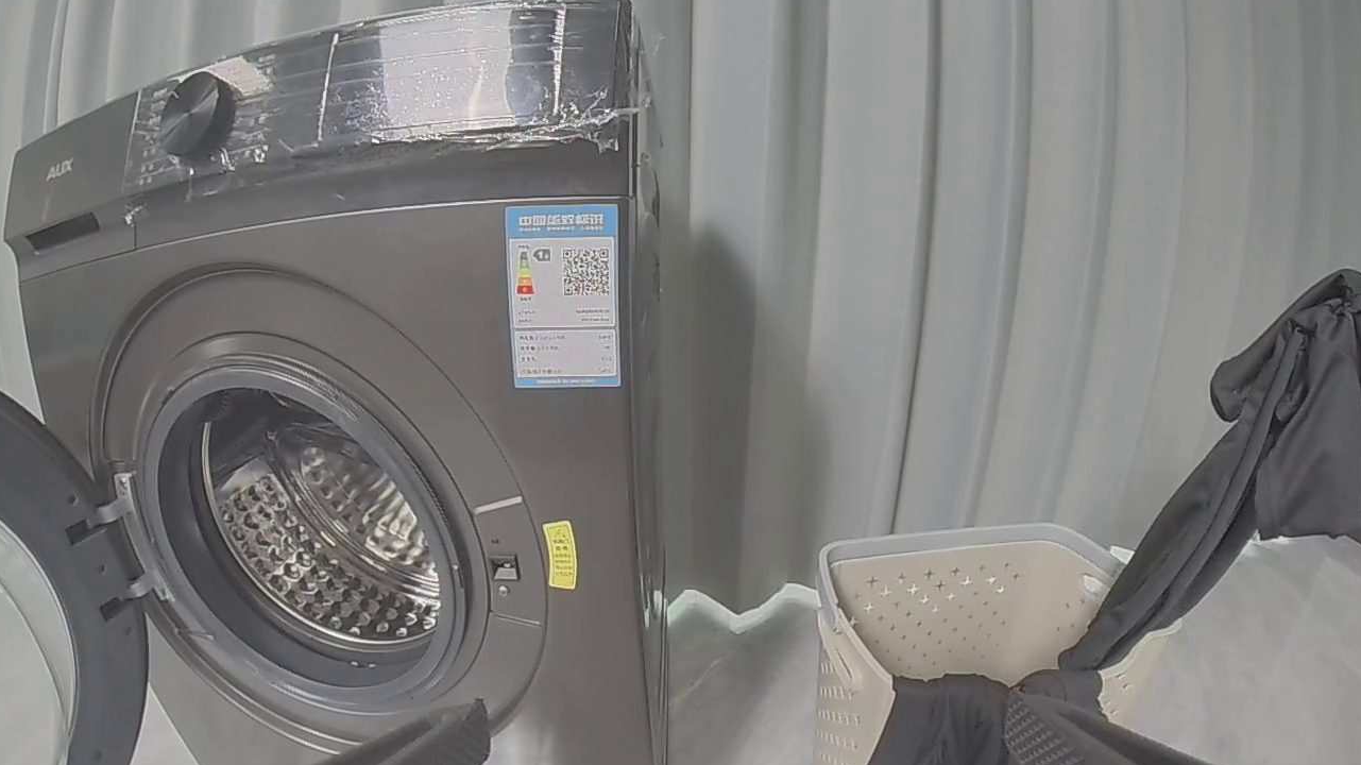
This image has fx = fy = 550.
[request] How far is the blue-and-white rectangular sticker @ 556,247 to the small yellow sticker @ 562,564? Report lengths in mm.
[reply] Close to 216 mm.
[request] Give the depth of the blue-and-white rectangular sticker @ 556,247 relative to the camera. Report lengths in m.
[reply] 0.307 m or so.
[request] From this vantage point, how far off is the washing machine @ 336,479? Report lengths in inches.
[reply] The washing machine @ 336,479 sits about 24.4 in away.
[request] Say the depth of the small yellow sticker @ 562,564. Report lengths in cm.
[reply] It's 37.6 cm away.
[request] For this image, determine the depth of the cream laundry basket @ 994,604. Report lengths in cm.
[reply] The cream laundry basket @ 994,604 sits about 71.8 cm away.
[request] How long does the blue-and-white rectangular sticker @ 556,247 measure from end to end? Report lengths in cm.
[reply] I'd guess 11.0 cm.
